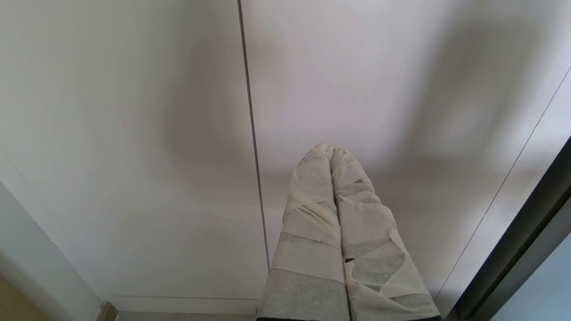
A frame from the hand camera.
<question>I need the actual distance from the spot at pixel [217, 274] to the spot at pixel [52, 53], not the on-screen one.
[a] 58.8 cm
[b] 256.6 cm
[c] 122.9 cm
[d] 535.8 cm</question>
<answer>a</answer>
<question>What's the range from the camera to the spot at pixel [332, 131]?
[a] 34.1 cm
[b] 91.0 cm
[c] 55.7 cm
[d] 148.6 cm</question>
<answer>c</answer>
<question>How far does the camera sit from the spot at pixel [52, 53]?
[a] 27.6 cm
[b] 81.9 cm
[c] 47.5 cm
[d] 141.1 cm</question>
<answer>c</answer>
<question>Depth of the spot at pixel [255, 6] from the viewer?
[a] 23.3 cm
[b] 78.6 cm
[c] 42.8 cm</question>
<answer>c</answer>
<question>Tell me the distance from the viewpoint to the spot at pixel [503, 68].
[a] 99.4 cm
[b] 47.8 cm</question>
<answer>b</answer>
